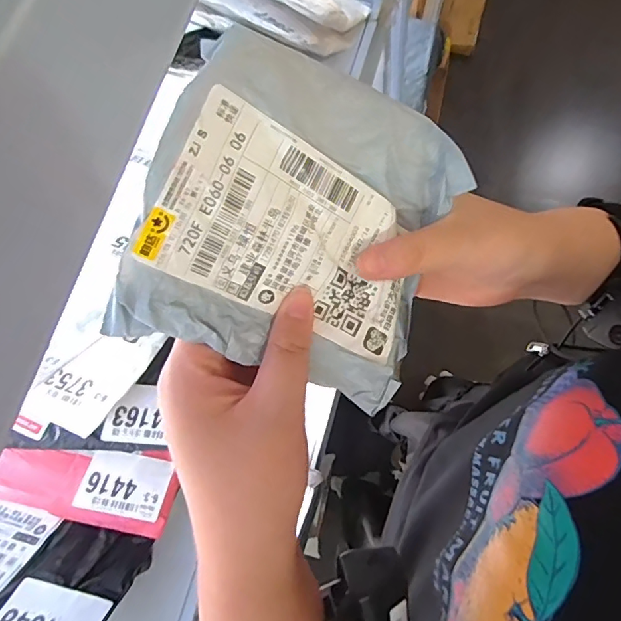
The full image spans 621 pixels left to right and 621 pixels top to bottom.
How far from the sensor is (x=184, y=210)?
192 mm

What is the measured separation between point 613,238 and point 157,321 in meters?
0.26

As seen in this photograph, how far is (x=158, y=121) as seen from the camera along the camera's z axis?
1.263 ft

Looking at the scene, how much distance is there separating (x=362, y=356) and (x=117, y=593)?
217 millimetres

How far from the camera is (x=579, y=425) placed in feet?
0.76

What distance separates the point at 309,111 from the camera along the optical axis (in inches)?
8.26

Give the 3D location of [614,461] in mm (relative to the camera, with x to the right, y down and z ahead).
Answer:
(141, 70, 209)

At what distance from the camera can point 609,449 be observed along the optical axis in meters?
0.21

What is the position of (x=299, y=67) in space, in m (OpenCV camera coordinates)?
(-0.004, -0.105, 0.208)

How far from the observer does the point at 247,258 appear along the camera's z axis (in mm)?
208

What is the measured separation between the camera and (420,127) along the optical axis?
8.94 inches

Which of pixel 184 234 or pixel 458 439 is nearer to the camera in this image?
pixel 184 234

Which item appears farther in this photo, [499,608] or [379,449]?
[379,449]

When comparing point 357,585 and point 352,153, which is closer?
point 352,153

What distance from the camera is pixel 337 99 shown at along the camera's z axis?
0.706 feet

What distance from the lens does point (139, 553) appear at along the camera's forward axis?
13.11 inches

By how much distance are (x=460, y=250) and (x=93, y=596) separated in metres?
0.29

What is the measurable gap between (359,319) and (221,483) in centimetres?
9.5

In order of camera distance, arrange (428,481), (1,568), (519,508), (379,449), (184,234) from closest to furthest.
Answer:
(184,234)
(519,508)
(1,568)
(428,481)
(379,449)

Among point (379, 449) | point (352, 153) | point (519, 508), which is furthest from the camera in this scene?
point (379, 449)

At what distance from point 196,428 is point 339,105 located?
0.501 ft

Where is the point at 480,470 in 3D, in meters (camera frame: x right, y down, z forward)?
(0.116, 0.108, 0.316)

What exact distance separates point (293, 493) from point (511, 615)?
4.41 inches
